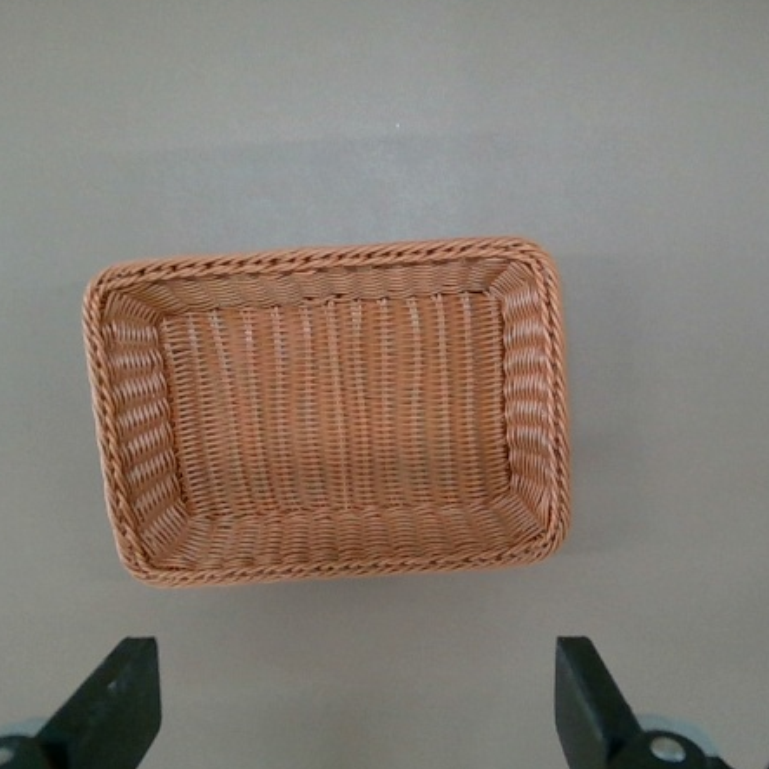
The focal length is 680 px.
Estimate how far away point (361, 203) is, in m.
0.530
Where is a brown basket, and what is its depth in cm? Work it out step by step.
Position in the image: (327, 261)
Edges: (95, 427), (565, 397)
Apparent size = √((565 − 95)² + (427 − 397)²) = 471 px
True size ≈ 34.1 cm
Depth = focal length × true size ÷ apparent size = 680 × 34.1 ÷ 471 = 49.2 cm
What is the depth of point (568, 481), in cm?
49.5
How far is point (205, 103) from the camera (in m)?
0.518
